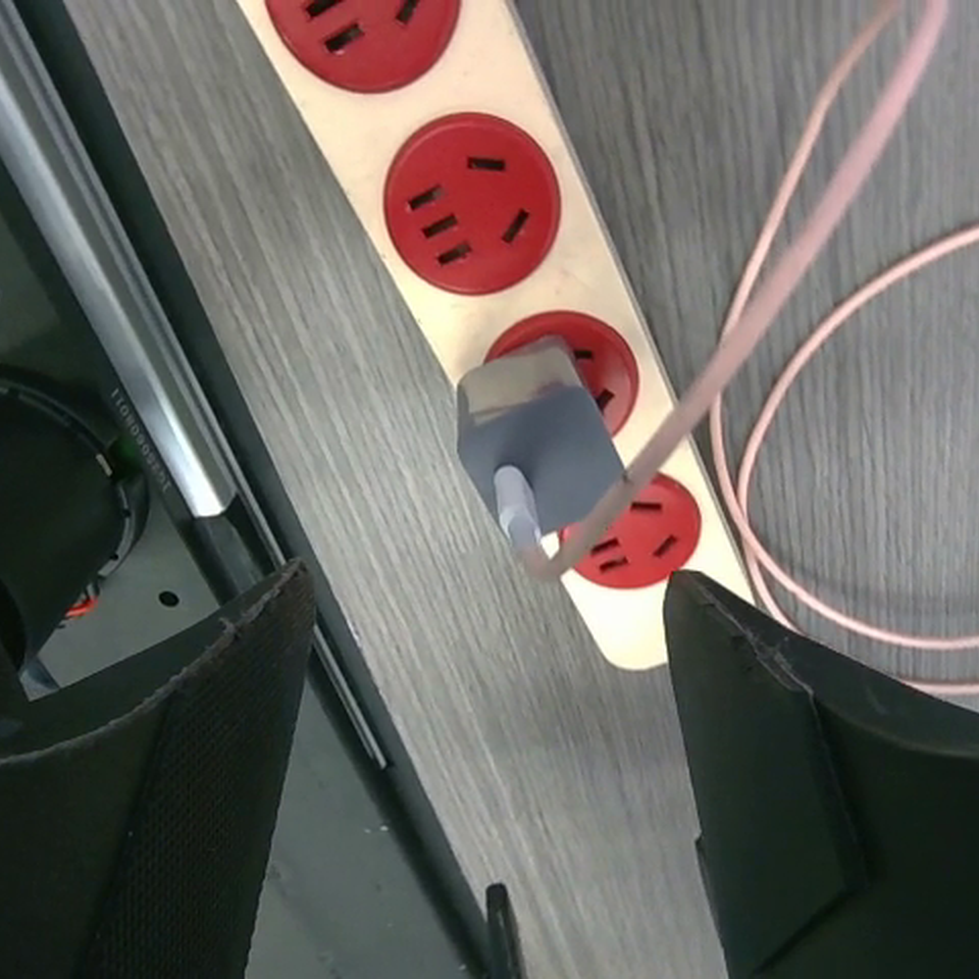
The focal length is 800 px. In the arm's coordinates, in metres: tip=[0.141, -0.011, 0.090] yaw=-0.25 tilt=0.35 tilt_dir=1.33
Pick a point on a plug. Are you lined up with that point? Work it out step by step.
Plug: at (535, 429)
Going straight down, the gripper lands at: (497, 407)
Gap right in the image ~ 0.007 m
Gap up in the image ~ 0.026 m (measured parallel to the ground, though from here the point appears below the landing spot)
Image right, in the arm's axes = (cos(yaw), sin(yaw)) = (cos(-0.25), sin(-0.25)) = (0.969, -0.247)
Image up, in the arm's axes = (-sin(yaw), cos(yaw)) = (0.247, 0.969)
Move = gap right * image right + gap up * image up = 0.007 * (0.969, -0.247) + 0.026 * (0.247, 0.969) = (0.013, 0.023) m
New position = tip + move = (0.141, -0.011) + (0.013, 0.023) = (0.154, 0.012) m
Length of the move = sqrt(0.013**2 + 0.023**2) = 0.026 m
Lined up (within 0.02 m)? 0.026 >= 0.02, so no
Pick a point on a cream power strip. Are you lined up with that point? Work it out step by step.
Cream power strip: at (421, 96)
Going straight down, the gripper lands at: (497, 407)
Gap right in the image ~ -0.015 m
Gap up in the image ~ 0.080 m
Image right, in the arm's axes = (cos(yaw), sin(yaw)) = (cos(-0.25), sin(-0.25)) = (0.969, -0.247)
Image up, in the arm's axes = (-sin(yaw), cos(yaw)) = (0.247, 0.969)
Move = gap right * image right + gap up * image up = -0.015 * (0.969, -0.247) + 0.080 * (0.247, 0.969) = (0.005, 0.081) m
New position = tip + move = (0.141, -0.011) + (0.005, 0.081) = (0.146, 0.070) m
Length of the move = sqrt(0.005**2 + 0.081**2) = 0.081 m
Lined up (within 0.02 m)? 0.081 >= 0.02, so no
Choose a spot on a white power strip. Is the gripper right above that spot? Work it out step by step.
White power strip: at (484, 72)
Going straight down, the gripper lands at: (497, 407)
Gap right in the image ~ -0.003 m
Gap up in the image ~ 0.084 m
Image right, in the arm's axes = (cos(yaw), sin(yaw)) = (cos(-0.25), sin(-0.25)) = (0.969, -0.247)
Image up, in the arm's axes = (-sin(yaw), cos(yaw)) = (0.247, 0.969)
Move = gap right * image right + gap up * image up = -0.003 * (0.969, -0.247) + 0.084 * (0.247, 0.969) = (0.018, 0.082) m
New position = tip + move = (0.141, -0.011) + (0.018, 0.082) = (0.159, 0.071) m
Length of the move = sqrt(0.018**2 + 0.082**2) = 0.084 m
Lined up (within 0.02 m)? 0.084 >= 0.02, so no
